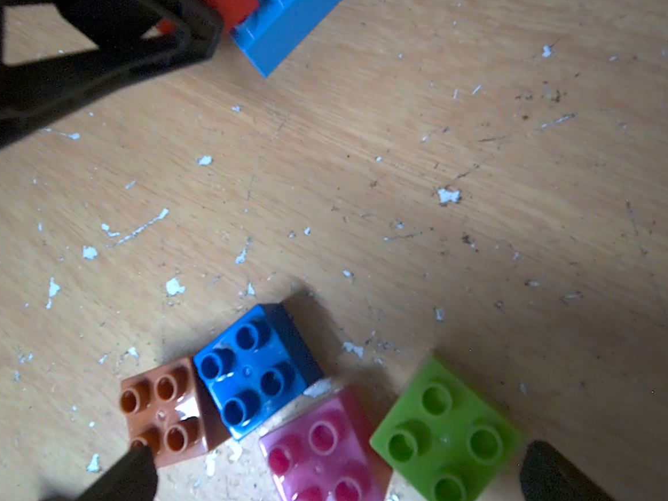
- If the orange brick at (175, 423) were pushed directly away from the centre of the photo, which way would it move in the image, right or left?
(1) left (2) right
- (1)
- If a sheet slid horizontally across the camera's lens and covered the orange brick at (175, 423) before the pink brick at (331, 477), which side did it come in from, right or left?
(1) right (2) left
- (2)
